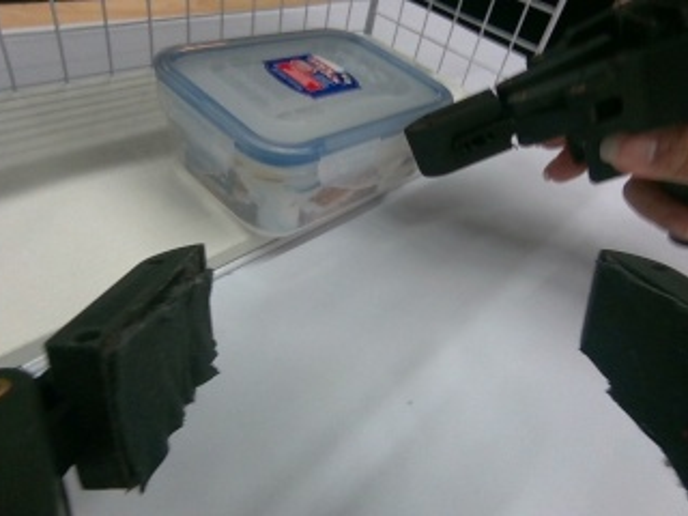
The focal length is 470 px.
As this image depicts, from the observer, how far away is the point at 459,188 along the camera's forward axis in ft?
0.966

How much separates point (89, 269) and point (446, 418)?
0.476 ft

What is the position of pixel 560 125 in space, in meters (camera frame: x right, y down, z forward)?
(0.081, -0.050, 0.173)

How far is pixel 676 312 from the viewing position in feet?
0.242

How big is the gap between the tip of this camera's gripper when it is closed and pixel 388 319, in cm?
9.6

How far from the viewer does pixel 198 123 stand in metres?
0.187

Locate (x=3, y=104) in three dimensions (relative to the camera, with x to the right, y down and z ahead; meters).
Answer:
(-0.171, -0.077, 0.235)

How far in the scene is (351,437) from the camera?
163 millimetres

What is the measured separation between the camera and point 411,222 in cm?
25.9

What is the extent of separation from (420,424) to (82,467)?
0.414ft

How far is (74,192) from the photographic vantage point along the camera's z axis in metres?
0.201

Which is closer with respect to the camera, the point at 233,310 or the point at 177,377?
the point at 177,377

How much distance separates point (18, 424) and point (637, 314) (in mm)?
96

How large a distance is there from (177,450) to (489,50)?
47.8 centimetres

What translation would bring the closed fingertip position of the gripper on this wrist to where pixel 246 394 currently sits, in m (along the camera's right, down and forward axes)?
(-0.048, 0.042, 0.055)

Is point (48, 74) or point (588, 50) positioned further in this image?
point (48, 74)

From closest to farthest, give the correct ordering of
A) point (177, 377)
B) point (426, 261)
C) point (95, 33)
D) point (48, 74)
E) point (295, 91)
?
point (177, 377) < point (295, 91) < point (426, 261) < point (48, 74) < point (95, 33)

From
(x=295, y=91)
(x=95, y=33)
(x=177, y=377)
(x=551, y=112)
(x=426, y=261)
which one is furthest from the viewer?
(x=95, y=33)

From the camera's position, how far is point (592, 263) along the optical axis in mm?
267

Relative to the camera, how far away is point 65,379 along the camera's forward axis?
0.065 m

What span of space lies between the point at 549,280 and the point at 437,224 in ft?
0.219

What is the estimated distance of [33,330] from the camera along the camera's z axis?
0.153m

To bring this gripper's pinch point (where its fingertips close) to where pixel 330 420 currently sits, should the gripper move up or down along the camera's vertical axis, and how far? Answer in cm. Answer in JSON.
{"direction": "down", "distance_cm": 5.1}

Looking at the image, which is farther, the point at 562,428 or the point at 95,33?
the point at 95,33

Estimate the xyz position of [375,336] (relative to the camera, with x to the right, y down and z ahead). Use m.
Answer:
(0.013, 0.033, 0.197)

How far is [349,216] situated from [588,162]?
117mm

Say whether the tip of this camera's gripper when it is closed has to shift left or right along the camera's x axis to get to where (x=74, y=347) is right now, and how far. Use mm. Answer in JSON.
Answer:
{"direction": "left", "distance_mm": 49}
